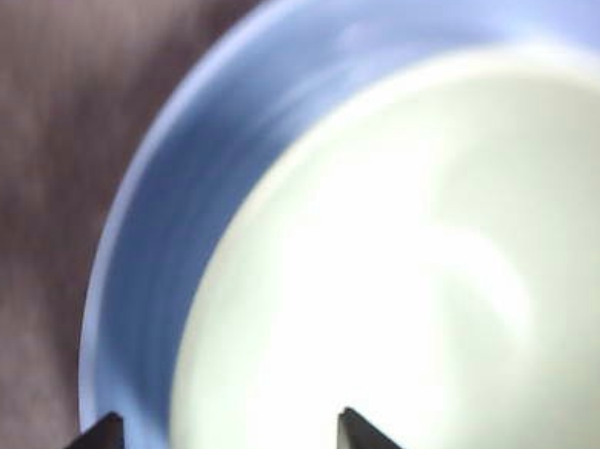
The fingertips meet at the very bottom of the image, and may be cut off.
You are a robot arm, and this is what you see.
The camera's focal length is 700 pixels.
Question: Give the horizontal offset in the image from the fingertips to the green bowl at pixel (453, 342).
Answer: Right 5.9 centimeters.

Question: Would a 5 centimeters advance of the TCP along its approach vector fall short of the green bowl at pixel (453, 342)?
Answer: Yep.

